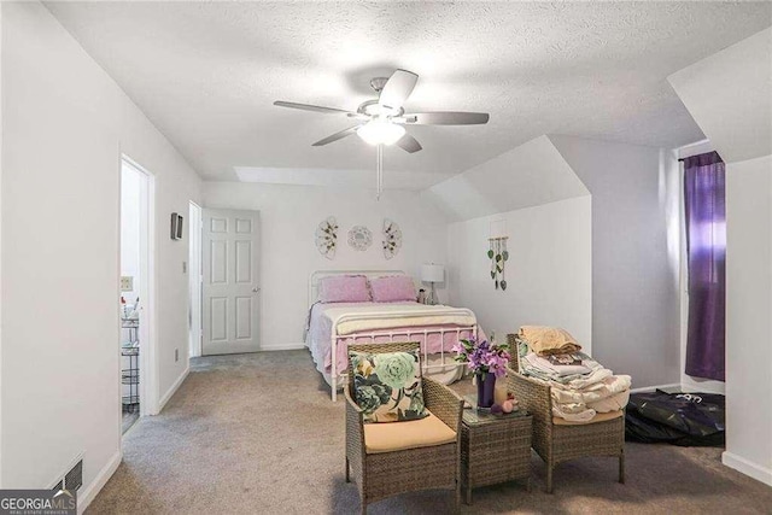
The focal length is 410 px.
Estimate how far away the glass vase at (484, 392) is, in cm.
232.2
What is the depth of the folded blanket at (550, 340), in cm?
262.7
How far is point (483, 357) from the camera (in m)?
2.30
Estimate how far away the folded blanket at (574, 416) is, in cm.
226.2
